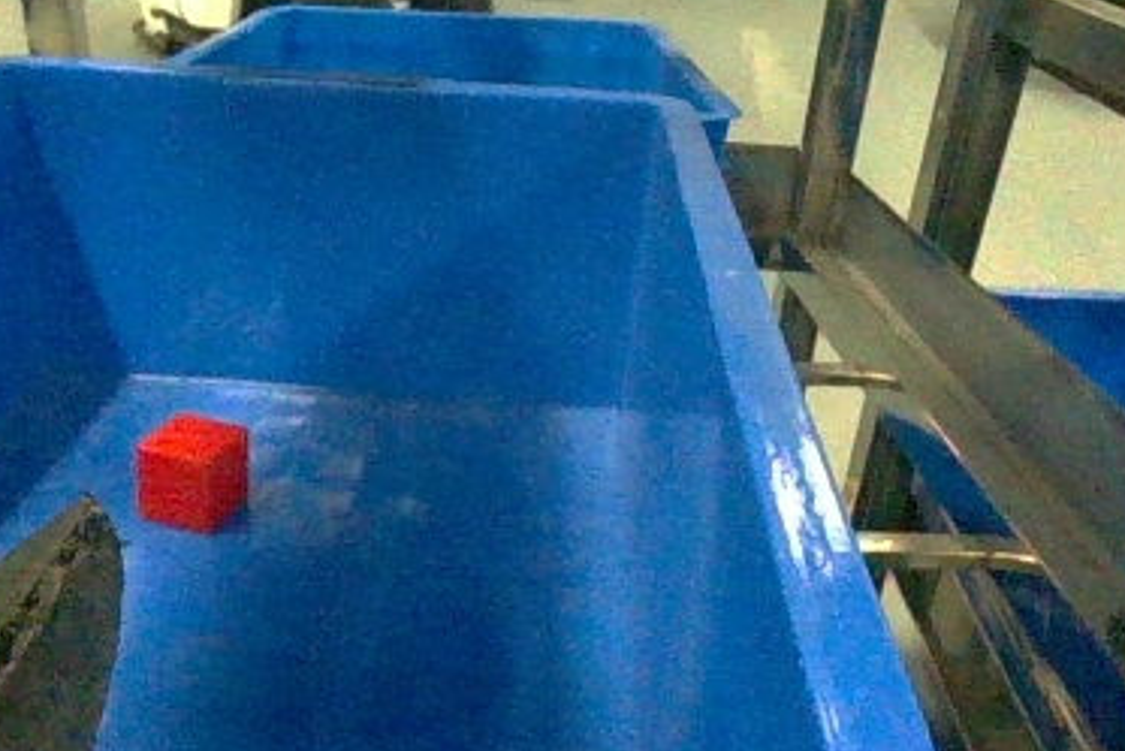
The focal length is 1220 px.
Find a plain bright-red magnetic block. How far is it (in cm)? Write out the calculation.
Position in the image: (191, 459)
Edge pixels: (194, 417), (194, 529)
Apparent size = 529 - 417 = 112 px
Physical size ≈ 4.8 cm
Depth = focal length × physical size / apparent size = 1220 × 4.8 / 112 = 52.3 cm
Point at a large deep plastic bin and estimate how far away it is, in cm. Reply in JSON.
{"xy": [526, 686], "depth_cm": 44.7}
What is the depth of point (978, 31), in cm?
95.1
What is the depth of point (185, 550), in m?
0.514
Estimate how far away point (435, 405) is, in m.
0.644
